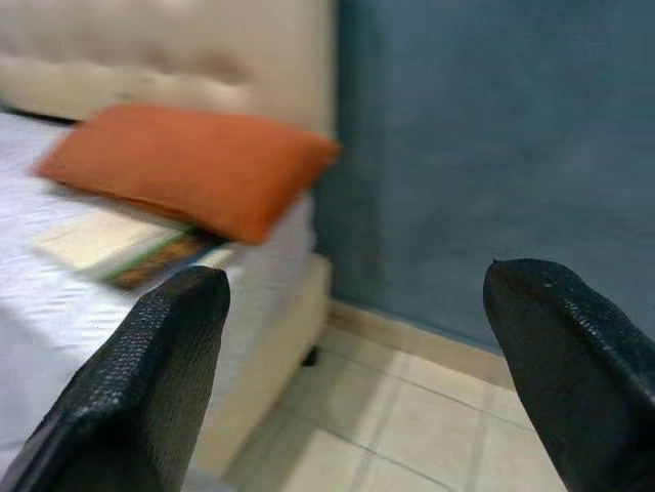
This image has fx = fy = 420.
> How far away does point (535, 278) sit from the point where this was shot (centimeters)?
7.9 cm, roughly.
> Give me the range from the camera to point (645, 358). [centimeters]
Looks like 6.0 cm.
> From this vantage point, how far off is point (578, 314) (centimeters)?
Point (578, 314) sits about 6.8 cm away.
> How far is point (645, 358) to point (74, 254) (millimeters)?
Around 713 mm.
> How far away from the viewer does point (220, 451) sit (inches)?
That's 26.9 in.
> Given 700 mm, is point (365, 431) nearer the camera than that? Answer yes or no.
no
